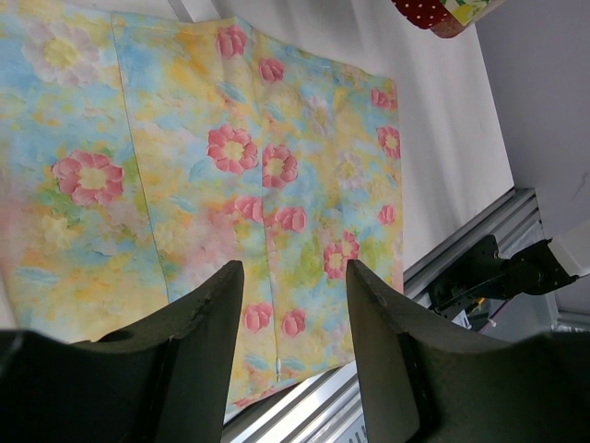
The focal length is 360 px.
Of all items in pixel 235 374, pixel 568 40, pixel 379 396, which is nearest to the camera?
pixel 379 396

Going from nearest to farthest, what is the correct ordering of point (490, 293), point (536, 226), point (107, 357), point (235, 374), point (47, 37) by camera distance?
point (107, 357) → point (47, 37) → point (235, 374) → point (490, 293) → point (536, 226)

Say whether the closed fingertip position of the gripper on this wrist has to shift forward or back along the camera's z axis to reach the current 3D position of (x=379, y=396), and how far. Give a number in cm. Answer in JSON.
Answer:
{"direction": "back", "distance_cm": 6.0}

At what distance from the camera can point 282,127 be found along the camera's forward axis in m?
0.38

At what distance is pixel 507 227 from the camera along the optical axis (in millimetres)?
676

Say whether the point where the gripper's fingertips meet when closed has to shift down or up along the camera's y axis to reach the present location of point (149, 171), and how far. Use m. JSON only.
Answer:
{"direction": "up", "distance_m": 0.059}

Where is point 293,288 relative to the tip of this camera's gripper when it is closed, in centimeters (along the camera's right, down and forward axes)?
(0.0, 5.7, 23.7)

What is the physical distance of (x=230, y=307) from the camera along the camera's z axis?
0.12 meters

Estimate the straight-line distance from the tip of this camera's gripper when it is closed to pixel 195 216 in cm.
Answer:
20.2

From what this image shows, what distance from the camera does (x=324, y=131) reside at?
0.42m

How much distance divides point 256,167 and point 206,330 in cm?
28.9

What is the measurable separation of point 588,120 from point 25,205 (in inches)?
32.69

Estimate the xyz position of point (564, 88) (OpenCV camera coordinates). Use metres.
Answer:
(0.486, -0.235, 0.636)

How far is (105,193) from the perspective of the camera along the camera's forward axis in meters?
0.29

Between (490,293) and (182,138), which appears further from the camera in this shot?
(490,293)

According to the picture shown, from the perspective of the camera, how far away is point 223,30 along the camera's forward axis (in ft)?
1.08

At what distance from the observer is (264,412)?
367 millimetres

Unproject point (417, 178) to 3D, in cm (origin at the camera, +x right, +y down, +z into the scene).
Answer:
(18.0, -6.0, 52.8)

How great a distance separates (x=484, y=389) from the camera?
0.05m

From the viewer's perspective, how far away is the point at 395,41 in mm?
519

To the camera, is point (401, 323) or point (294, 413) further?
point (294, 413)

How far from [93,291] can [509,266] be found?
1.683ft

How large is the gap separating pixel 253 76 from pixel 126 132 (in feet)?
0.44

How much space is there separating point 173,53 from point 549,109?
2.253 feet

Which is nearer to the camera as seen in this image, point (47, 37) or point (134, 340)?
point (134, 340)

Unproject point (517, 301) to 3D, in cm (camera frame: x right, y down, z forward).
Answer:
(42.6, 15.8, 67.5)

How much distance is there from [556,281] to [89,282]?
53.7 cm
